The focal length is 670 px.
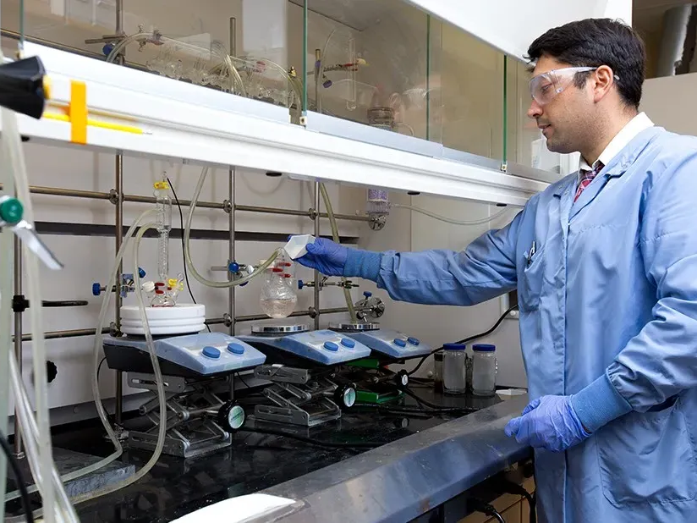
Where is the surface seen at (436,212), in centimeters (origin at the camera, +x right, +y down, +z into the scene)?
(31, -17, 234)

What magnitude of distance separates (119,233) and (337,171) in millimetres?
743

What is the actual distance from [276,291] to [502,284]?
0.73 m

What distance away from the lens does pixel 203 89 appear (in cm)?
98

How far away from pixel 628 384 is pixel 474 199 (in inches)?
23.3

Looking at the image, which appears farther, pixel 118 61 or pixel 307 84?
pixel 307 84

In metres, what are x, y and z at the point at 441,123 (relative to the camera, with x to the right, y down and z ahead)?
(0.23, -0.34, 1.65)

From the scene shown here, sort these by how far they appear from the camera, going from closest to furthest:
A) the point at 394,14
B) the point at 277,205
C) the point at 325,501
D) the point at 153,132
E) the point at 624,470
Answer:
the point at 153,132 < the point at 325,501 < the point at 624,470 < the point at 394,14 < the point at 277,205

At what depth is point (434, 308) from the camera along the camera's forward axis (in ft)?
7.74

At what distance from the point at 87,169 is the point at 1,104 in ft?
4.00

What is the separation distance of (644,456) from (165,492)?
0.89 meters

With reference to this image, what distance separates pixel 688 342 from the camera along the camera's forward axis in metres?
1.16

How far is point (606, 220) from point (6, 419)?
1.12m

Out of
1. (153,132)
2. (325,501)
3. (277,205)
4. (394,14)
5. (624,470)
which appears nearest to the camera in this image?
(153,132)

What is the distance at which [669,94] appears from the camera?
3106 mm

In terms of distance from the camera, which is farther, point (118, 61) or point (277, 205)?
point (277, 205)

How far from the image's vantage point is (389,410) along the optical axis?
5.93 feet

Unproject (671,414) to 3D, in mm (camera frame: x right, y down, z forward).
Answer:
(615, 291, 1262)

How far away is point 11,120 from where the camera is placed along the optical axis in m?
0.59

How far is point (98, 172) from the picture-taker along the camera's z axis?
5.70ft

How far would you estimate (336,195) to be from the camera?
8.02ft

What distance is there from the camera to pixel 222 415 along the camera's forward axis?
1.42 metres
